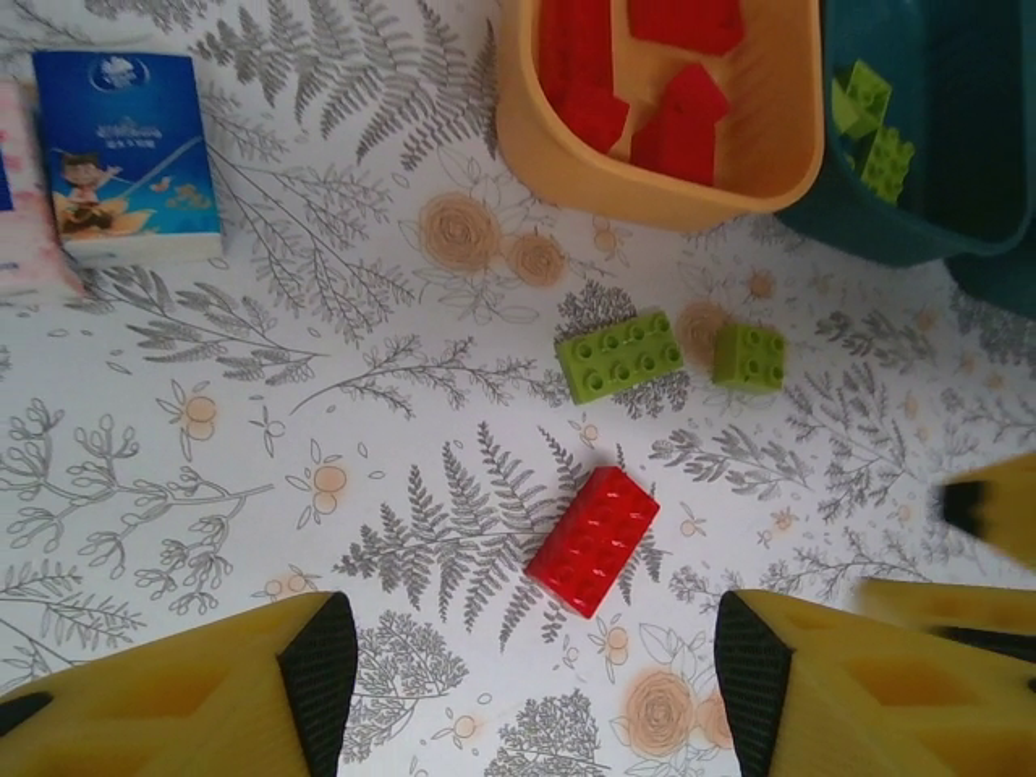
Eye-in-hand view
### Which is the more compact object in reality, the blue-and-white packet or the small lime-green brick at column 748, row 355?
the small lime-green brick

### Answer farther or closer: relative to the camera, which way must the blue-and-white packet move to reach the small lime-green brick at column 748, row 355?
farther

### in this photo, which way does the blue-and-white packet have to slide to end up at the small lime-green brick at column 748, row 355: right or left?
right

